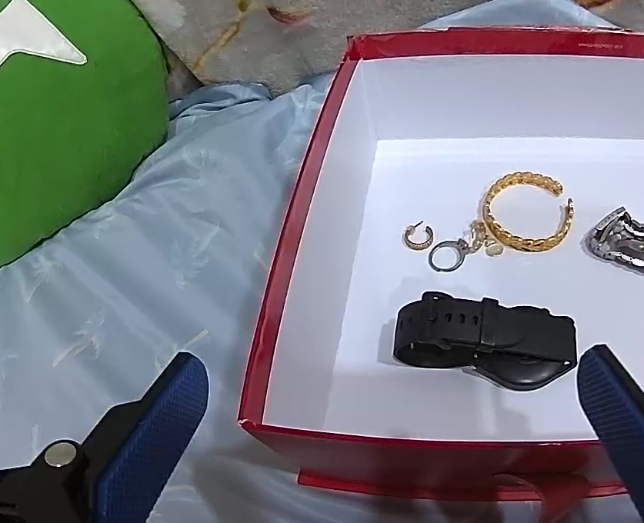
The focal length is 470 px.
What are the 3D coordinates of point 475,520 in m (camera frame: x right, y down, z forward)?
(0.064, 0.118, 0.182)

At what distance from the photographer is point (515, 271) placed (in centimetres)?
25.9

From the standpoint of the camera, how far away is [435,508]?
190 mm

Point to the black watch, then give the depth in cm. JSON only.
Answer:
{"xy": [484, 335], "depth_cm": 22.0}

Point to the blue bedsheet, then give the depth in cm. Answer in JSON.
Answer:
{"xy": [80, 331], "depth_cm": 30.1}

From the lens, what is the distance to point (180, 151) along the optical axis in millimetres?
381

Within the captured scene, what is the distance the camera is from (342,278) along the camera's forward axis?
10.67 inches

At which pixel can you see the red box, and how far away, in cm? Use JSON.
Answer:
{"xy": [296, 208], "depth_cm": 20.1}

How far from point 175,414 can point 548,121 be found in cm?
30.5

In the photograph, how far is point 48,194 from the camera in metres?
0.363

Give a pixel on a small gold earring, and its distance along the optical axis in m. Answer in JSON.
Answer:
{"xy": [417, 238], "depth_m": 0.290}

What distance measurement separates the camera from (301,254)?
20.7cm

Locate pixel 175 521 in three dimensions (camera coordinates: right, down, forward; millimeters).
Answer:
(-77, 132, 207)

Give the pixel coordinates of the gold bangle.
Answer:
[525,212]

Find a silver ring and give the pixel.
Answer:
[451, 254]

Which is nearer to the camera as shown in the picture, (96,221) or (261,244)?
(261,244)

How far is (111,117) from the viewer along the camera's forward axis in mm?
379

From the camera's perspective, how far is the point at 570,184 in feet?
0.914

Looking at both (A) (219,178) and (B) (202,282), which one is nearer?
(B) (202,282)

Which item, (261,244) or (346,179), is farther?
(261,244)

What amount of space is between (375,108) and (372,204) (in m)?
0.069

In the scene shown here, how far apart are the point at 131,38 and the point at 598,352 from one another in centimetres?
43.5

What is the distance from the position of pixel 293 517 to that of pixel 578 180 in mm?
267
